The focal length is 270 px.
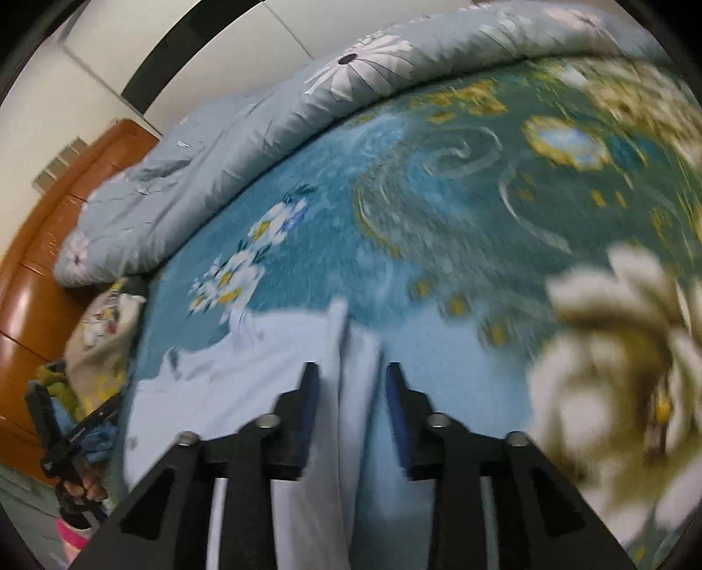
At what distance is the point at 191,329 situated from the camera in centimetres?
31.4

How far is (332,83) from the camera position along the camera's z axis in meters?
0.302

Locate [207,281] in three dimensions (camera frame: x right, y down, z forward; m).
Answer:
(-0.203, -0.028, 0.346)

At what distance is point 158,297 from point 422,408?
22.48 inches

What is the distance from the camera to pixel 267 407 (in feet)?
0.537

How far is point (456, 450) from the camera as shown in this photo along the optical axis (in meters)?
0.065

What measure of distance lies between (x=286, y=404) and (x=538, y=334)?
0.396ft

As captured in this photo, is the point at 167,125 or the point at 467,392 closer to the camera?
the point at 467,392

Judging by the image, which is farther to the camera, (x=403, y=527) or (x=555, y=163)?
(x=555, y=163)

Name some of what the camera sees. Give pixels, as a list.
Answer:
- wooden headboard (40, 263)

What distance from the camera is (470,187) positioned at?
0.567ft

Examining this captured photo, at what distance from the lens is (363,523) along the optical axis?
4.27 inches

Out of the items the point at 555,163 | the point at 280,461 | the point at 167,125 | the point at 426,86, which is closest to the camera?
the point at 280,461

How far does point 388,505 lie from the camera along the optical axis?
0.108 metres

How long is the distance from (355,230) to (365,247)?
0.079 feet

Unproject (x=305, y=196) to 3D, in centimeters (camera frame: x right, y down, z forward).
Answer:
(-5.1, -12.1, 29.2)

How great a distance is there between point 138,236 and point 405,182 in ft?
2.158

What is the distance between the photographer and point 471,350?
0.127 m
